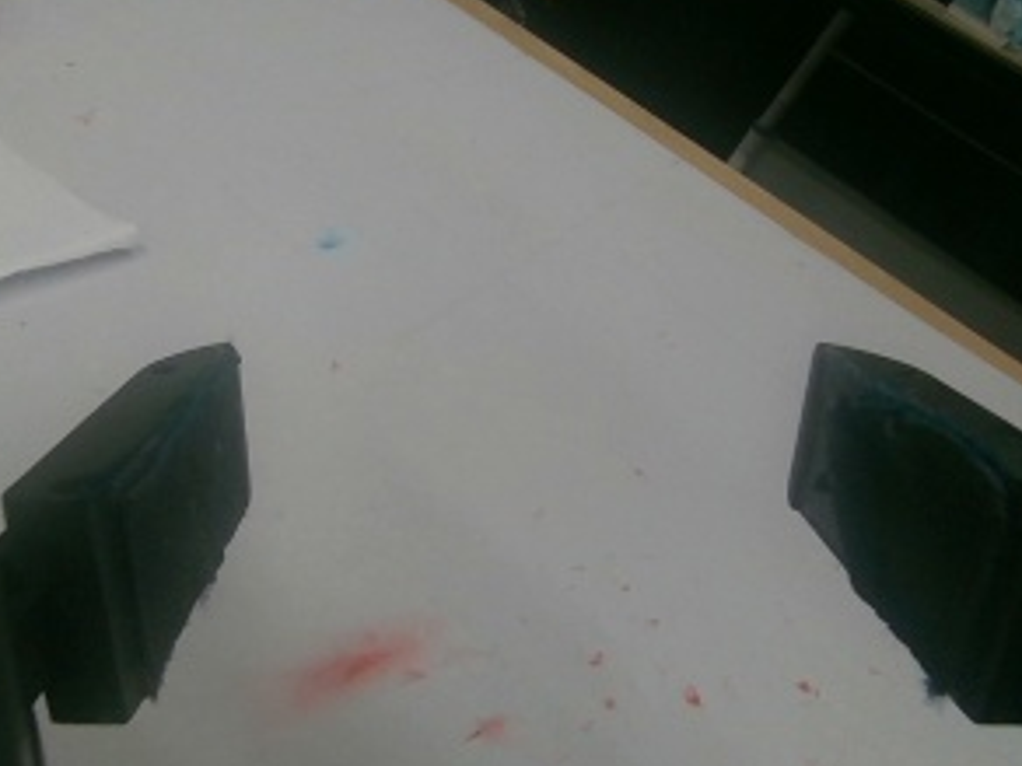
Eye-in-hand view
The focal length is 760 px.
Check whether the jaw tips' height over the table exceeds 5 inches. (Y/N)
N

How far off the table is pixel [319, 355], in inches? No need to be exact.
Approximately 0 inches

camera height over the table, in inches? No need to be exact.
Approximately 6 inches

